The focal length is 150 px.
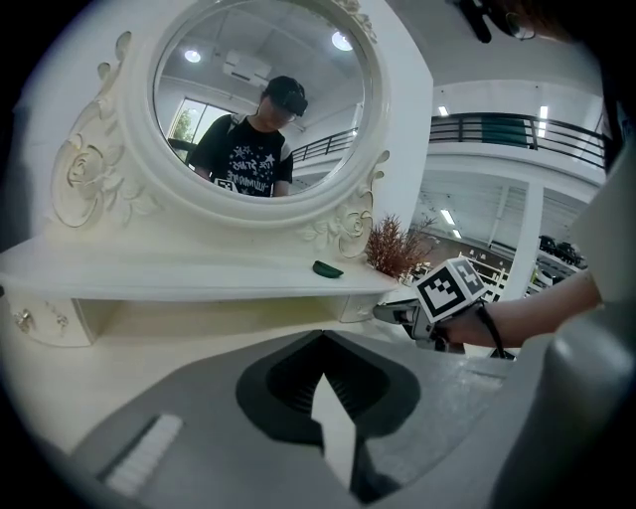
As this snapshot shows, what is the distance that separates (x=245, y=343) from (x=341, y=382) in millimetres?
152

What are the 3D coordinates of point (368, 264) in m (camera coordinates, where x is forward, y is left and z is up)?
(0.436, -0.145, -0.030)

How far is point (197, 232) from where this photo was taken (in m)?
0.18

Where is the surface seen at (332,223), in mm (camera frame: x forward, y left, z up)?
(322, -28, 69)

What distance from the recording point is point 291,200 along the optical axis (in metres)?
0.24

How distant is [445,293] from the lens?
16.1 centimetres

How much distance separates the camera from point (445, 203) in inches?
114.15

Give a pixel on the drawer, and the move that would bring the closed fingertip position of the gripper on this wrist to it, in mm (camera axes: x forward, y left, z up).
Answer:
[355,306], offset (168, -61, -47)

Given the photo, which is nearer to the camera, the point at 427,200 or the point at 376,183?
the point at 376,183

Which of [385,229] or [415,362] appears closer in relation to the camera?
[415,362]

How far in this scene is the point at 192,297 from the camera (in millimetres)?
109

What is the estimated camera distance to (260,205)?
0.702ft

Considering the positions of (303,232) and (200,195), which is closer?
(200,195)

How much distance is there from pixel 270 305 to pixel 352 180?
0.30 meters

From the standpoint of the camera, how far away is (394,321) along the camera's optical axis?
239mm

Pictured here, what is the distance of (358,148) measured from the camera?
304 millimetres

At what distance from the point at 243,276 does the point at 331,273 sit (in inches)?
5.51

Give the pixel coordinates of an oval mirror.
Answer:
(263, 98)

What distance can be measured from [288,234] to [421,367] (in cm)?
34.3
